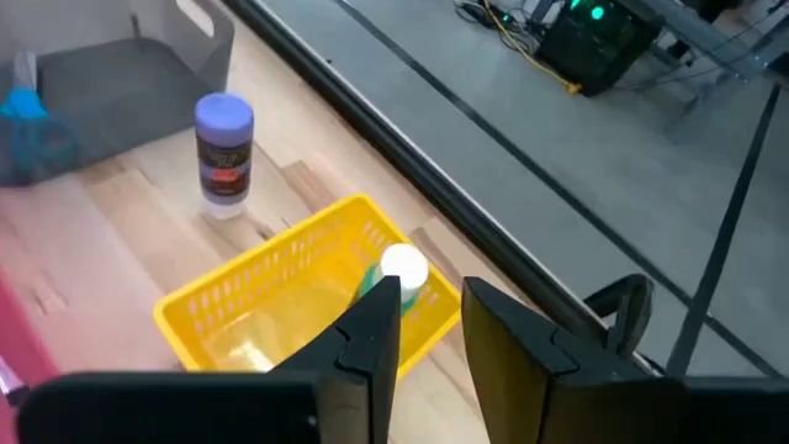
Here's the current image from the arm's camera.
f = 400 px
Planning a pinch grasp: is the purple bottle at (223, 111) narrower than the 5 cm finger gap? yes
